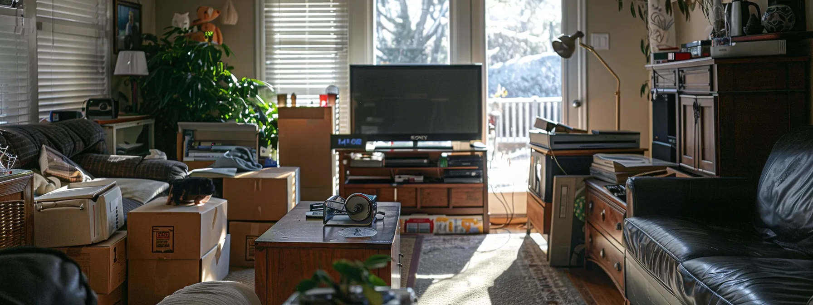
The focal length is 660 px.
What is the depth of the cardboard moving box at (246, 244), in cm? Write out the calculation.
Opposite edges: (251, 221), (251, 268)
Real size ~ 26.3 cm
Apparent size = 268 - 221 = 47 px
Depth = focal length * real size / apparent size = 660 * 26.3 / 47 = 369.3 cm
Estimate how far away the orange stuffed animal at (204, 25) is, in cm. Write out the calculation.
Opposite edges: (203, 6), (203, 41)
Real size ~ 26.8 cm
Apparent size = 41 - 6 = 35 px
Depth = focal length * real size / apparent size = 660 * 26.8 / 35 = 505.4 cm
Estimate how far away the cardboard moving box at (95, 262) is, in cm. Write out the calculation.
Opposite edges: (55, 248), (125, 248)
Real size ~ 29.3 cm
Apparent size = 125 - 55 = 70 px
Depth = focal length * real size / apparent size = 660 * 29.3 / 70 = 276.3 cm
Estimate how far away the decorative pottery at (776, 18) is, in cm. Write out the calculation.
Opposite edges: (761, 18), (795, 18)
Real size ~ 14.2 cm
Apparent size = 795 - 761 = 34 px
Depth = focal length * real size / apparent size = 660 * 14.2 / 34 = 275.6 cm
